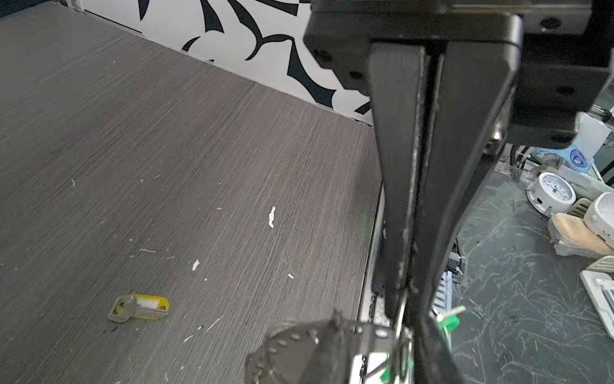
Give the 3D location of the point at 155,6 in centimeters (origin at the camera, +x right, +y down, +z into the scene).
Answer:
(-30.8, -36.8, 75.0)

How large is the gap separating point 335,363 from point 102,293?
415mm

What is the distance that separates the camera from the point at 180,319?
0.425 metres

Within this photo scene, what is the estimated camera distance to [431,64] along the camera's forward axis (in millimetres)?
95

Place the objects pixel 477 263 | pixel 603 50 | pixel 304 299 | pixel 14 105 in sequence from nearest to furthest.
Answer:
pixel 603 50
pixel 304 299
pixel 477 263
pixel 14 105

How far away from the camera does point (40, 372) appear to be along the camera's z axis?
38.5 centimetres

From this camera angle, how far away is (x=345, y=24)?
4.11 inches

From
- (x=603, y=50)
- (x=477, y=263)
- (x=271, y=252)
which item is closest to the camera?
(x=603, y=50)

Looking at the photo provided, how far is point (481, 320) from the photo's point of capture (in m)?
0.463

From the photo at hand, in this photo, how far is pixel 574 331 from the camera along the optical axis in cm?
47.0

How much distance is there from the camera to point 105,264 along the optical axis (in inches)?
17.71

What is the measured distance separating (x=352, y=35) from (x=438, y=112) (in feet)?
0.121

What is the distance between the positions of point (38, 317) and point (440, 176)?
1.461ft

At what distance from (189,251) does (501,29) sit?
0.450m

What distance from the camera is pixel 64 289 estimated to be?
429 millimetres

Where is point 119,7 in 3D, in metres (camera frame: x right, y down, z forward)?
(-0.387, -0.372, 0.776)

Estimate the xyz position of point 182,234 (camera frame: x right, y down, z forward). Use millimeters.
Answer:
(-150, 46, 485)

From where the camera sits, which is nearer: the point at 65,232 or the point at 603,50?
the point at 603,50

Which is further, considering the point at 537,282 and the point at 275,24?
the point at 275,24

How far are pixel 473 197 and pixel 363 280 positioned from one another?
37.7 centimetres

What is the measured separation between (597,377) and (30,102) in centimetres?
89.7

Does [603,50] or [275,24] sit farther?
[275,24]

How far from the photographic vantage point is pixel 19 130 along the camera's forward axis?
0.543 meters
